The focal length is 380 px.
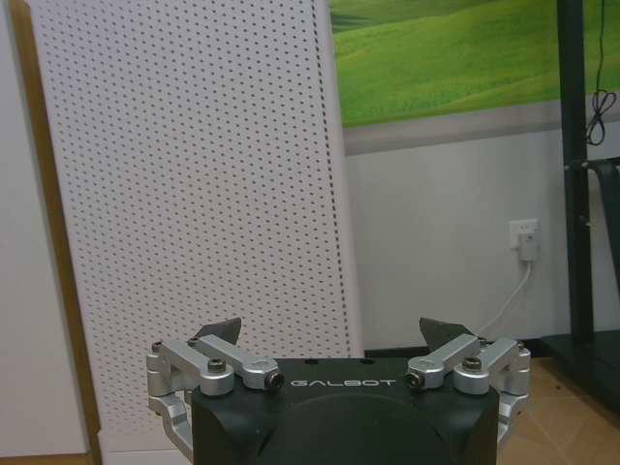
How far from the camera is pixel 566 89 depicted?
98.5 cm

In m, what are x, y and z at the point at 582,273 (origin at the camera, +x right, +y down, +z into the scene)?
(0.732, 0.098, 1.024)

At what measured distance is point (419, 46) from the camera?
1.128 meters

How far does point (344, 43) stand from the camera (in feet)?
3.769

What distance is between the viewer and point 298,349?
0.721 m

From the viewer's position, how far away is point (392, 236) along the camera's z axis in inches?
47.41

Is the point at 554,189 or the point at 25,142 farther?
the point at 554,189

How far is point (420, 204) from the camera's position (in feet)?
3.882

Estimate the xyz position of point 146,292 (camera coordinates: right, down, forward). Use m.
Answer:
(-0.319, 0.106, 0.738)

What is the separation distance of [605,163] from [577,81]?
0.777ft

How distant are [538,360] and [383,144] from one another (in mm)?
817

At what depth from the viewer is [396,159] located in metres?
1.174

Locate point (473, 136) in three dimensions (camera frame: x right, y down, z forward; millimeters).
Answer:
(484, -304, 1141)

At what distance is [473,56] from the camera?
1115 mm

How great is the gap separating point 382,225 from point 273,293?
0.589 m

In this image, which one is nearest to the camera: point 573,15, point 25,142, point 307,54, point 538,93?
point 307,54

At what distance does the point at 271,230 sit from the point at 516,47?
0.944 metres

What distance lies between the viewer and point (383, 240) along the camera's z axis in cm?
120.9

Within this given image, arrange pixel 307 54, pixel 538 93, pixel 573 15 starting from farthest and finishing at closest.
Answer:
1. pixel 538 93
2. pixel 573 15
3. pixel 307 54

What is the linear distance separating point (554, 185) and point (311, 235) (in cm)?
86.1

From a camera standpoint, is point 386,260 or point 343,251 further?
point 386,260

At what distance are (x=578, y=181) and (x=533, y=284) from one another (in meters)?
0.345

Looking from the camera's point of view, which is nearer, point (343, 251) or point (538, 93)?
point (343, 251)
